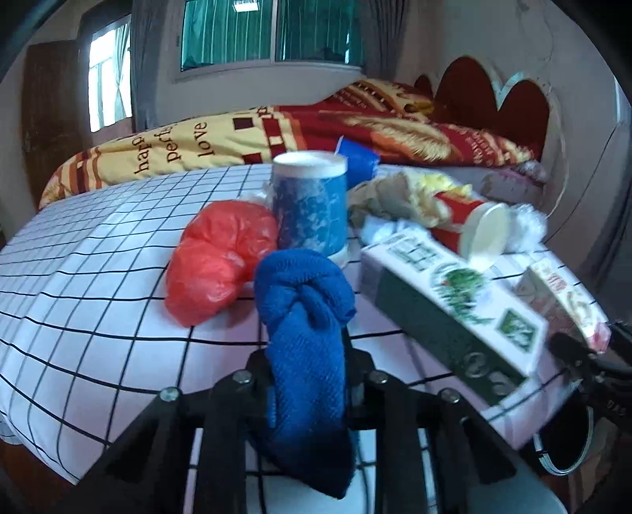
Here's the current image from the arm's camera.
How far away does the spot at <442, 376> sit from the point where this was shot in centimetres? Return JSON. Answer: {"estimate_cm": 11.6}
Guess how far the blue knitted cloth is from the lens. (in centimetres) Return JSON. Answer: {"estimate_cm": 10.1}
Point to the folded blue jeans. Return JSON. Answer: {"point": null}
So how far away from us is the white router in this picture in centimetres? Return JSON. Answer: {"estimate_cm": null}
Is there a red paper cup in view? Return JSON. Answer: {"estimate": true}
